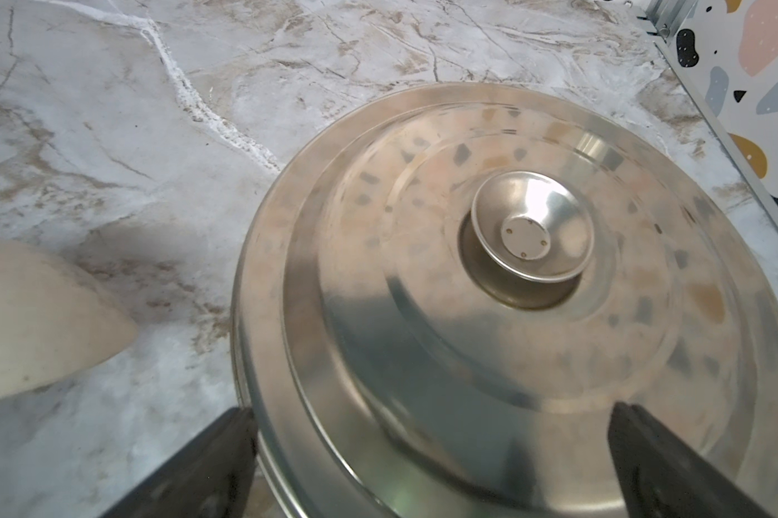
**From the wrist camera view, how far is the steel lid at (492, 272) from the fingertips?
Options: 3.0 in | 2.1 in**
3.0 in

